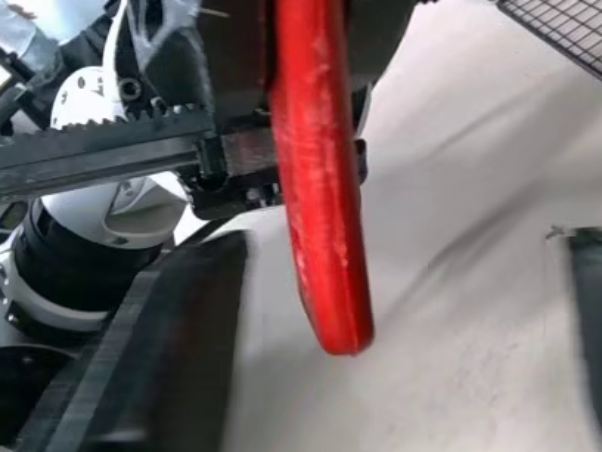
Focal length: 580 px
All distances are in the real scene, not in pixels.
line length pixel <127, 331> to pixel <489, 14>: 35.9 centimetres
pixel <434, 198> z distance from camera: 28.4 centimetres
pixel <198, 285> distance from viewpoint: 7.9 centimetres
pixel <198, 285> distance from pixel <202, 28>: 3.4 centimetres
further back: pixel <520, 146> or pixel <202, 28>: pixel <520, 146>
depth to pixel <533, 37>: 31.7 centimetres
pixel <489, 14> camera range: 36.3 centimetres
